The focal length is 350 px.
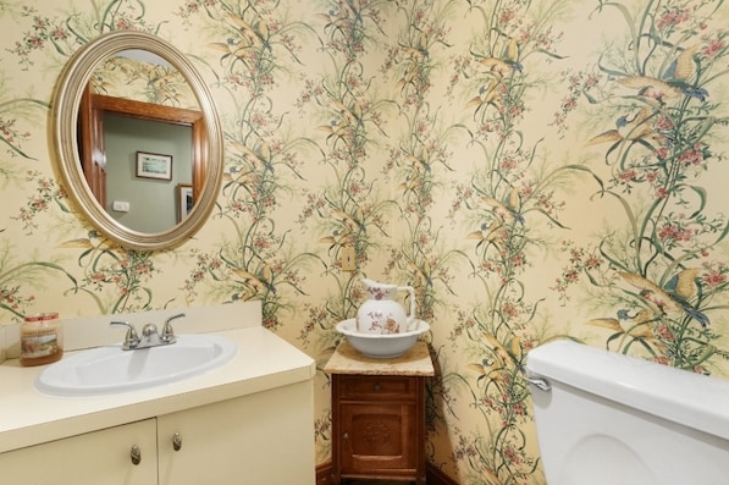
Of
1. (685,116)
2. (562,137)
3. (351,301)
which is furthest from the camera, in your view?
(351,301)

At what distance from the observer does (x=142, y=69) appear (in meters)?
1.19

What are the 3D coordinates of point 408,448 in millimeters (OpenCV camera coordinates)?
(158, 745, 1267)

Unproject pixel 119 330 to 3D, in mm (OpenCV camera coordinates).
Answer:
(-819, 293, 1164)

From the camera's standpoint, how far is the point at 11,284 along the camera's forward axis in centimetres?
104

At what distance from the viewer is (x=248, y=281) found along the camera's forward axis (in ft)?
4.53

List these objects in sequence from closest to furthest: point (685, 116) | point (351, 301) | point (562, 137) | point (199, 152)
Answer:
1. point (685, 116)
2. point (562, 137)
3. point (199, 152)
4. point (351, 301)

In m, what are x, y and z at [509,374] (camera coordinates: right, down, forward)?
(0.48, 0.44, 1.17)

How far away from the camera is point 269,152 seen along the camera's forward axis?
1.41 meters

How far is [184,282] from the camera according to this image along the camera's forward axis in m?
1.27

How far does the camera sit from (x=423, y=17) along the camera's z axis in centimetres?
152

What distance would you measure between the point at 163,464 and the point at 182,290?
60 cm

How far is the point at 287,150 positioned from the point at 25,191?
84 cm

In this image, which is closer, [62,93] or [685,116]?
[685,116]

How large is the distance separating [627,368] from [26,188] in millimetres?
1708

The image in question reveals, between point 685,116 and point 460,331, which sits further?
point 460,331

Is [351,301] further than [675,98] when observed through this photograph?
Yes

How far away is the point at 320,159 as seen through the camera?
1525mm

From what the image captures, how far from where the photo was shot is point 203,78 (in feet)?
4.18

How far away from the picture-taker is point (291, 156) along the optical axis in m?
1.45

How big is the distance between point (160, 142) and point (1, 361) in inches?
31.3

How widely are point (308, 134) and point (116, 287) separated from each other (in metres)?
0.91

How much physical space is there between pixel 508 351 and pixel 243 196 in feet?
3.64
